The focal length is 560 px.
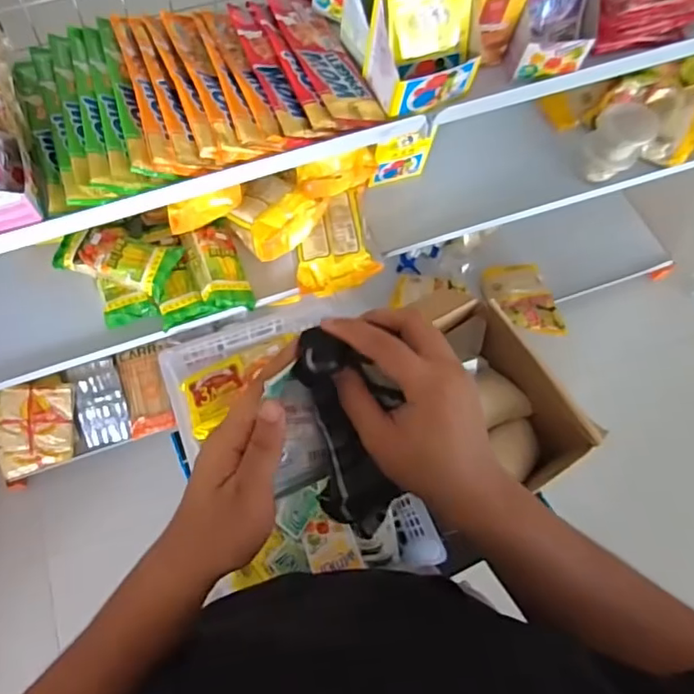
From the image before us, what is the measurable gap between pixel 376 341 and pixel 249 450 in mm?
99

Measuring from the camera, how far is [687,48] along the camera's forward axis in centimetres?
77.7

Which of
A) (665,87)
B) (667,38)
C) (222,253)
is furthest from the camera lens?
(665,87)

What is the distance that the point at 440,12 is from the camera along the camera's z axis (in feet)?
2.056

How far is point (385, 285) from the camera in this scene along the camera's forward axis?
4.735ft

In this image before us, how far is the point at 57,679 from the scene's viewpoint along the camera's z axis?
1.094 feet

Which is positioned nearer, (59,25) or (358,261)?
(59,25)

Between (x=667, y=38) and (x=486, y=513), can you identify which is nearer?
(x=486, y=513)

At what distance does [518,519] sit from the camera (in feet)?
1.220

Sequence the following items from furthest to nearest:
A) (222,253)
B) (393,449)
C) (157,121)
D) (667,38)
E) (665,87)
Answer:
(665,87)
(222,253)
(667,38)
(157,121)
(393,449)

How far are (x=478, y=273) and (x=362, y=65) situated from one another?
832 mm

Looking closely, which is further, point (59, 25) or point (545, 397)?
point (545, 397)

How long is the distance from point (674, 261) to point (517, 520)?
149.6cm

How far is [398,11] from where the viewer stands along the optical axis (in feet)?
2.032

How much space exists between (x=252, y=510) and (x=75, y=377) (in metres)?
1.040

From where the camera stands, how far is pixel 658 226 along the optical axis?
158.9 cm

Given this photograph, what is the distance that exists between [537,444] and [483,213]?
1.603ft

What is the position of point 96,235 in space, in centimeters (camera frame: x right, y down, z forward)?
(-41.6, -18.8, 87.0)

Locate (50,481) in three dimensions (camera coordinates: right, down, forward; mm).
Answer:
(-748, 329, 1359)

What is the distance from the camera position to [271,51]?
67.6 cm

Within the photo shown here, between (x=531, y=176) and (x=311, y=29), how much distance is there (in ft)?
1.926

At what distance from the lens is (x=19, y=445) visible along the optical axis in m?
1.164

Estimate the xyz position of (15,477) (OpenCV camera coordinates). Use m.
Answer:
(-0.735, 0.284, 1.188)
